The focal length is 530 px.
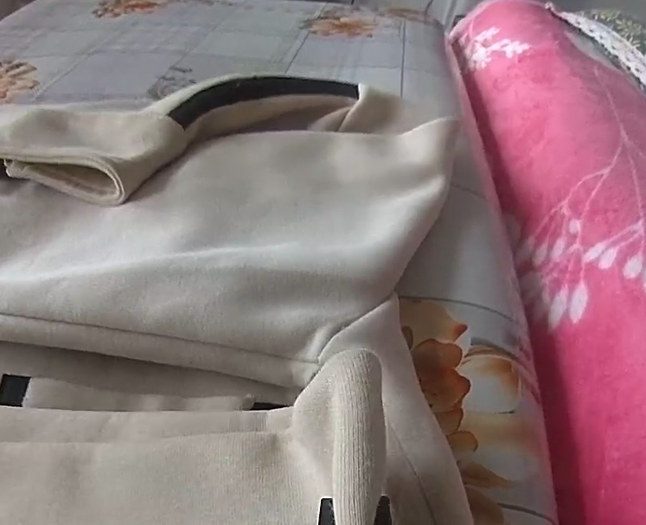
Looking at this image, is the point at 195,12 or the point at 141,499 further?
the point at 195,12

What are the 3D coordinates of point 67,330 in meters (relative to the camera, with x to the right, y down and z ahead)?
(-0.097, 0.021, 0.184)

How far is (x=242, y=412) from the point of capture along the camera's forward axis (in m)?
0.176

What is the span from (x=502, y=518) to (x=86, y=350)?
16.5 cm

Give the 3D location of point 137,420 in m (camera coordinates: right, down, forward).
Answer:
(-0.065, 0.052, 0.170)

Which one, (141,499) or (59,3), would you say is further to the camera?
(59,3)

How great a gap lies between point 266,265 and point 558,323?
6.12 inches

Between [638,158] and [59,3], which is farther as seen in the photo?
[59,3]

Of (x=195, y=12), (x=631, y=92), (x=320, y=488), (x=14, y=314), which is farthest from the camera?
(x=195, y=12)

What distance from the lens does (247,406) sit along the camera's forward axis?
18.6 centimetres

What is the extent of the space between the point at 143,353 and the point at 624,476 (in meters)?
0.197

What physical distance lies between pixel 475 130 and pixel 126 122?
0.819ft

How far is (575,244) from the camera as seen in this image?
283mm

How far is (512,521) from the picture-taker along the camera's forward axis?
159mm

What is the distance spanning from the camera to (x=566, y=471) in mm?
200

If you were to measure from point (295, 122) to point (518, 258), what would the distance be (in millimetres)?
158

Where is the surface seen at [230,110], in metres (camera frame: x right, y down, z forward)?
(-0.054, -0.091, 0.300)

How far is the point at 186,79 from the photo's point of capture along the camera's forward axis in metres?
0.419

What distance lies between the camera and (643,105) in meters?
0.450

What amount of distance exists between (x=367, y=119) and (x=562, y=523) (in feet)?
0.808

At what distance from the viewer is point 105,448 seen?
15.7 centimetres

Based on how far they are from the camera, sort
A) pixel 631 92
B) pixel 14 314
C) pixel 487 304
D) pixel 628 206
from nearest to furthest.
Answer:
pixel 14 314 → pixel 487 304 → pixel 628 206 → pixel 631 92

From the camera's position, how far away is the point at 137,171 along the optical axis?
0.257 m
